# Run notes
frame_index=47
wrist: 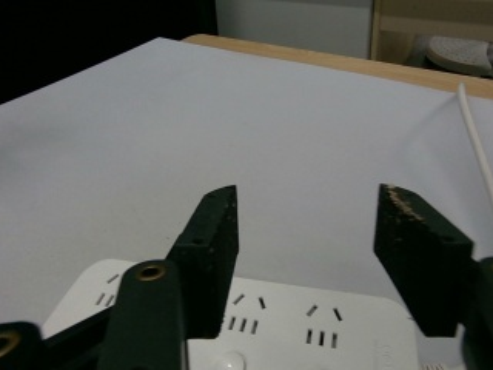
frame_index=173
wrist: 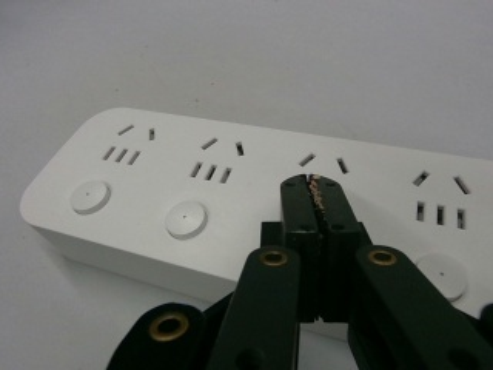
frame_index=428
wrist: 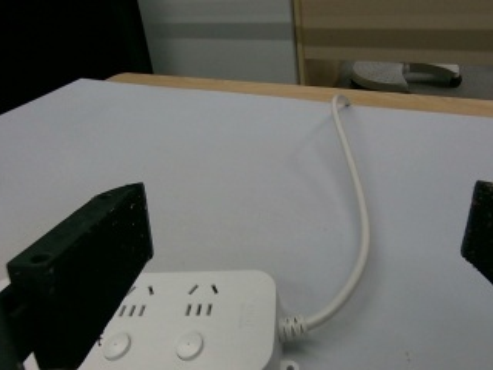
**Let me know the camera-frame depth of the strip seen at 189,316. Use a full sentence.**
Along the camera's viewing axis, the strip seen at 189,316 is 19.6 centimetres out.

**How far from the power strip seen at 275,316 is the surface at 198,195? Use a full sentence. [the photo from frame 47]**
The segment joining the surface at 198,195 and the power strip seen at 275,316 has a length of 15.7 centimetres.

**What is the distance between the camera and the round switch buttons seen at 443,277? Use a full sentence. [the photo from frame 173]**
The camera depth at the round switch buttons seen at 443,277 is 9.1 centimetres.

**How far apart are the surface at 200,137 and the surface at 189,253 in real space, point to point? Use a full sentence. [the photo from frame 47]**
The 3D distance between the surface at 200,137 and the surface at 189,253 comes to 31.9 centimetres.

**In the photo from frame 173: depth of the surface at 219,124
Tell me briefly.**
The surface at 219,124 is at a depth of 14.8 centimetres.

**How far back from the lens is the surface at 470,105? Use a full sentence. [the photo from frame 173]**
Measured from the camera, the surface at 470,105 is 17.1 centimetres away.

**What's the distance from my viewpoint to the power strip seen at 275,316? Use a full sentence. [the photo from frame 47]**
The power strip seen at 275,316 is at a depth of 17.9 centimetres.

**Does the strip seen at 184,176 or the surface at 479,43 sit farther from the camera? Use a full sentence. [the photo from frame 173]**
Of the strip seen at 184,176 and the surface at 479,43, the one farther from the camera is the surface at 479,43.

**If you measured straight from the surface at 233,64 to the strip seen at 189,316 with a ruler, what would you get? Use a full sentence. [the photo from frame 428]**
Between the surface at 233,64 and the strip seen at 189,316, the distance is 148.9 centimetres.

